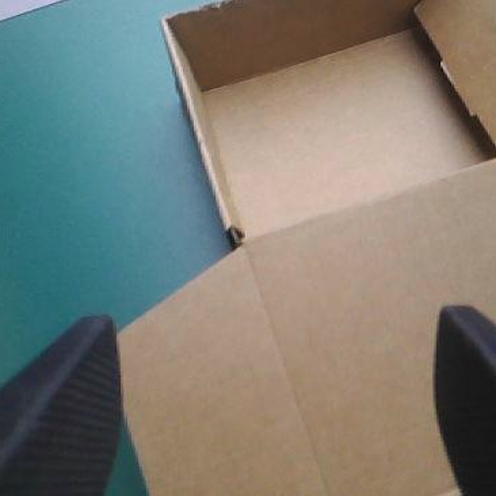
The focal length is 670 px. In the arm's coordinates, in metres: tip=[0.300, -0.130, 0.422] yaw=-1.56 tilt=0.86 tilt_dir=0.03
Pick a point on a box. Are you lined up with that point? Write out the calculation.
Box: pixel (343, 134)
Going straight down, the gripper lands at: (290, 494)
Offset right in the image ≈ 0.050 m
Offset up in the image ≈ 0.246 m
Image right, in the arm's axes = (cos(yaw), sin(yaw)) = (cos(-1.56), sin(-1.56)) = (0.011, -1.000)
Image up, in the arm's axes = (-sin(yaw), cos(yaw)) = (1.000, 0.011)
Move = offset right × image right + offset up × image up = 0.050 × (0.011, -1.000) + 0.246 × (1.000, 0.011) = (0.247, -0.047) m
Goal = tip + move = (0.300, -0.130) + (0.247, -0.047) = (0.547, -0.177) m
Distance to move = √(0.247² + (-0.047)²) = 0.251 m
Lined up (within 0.02 m)? 0.251 ≥ 0.02, so no
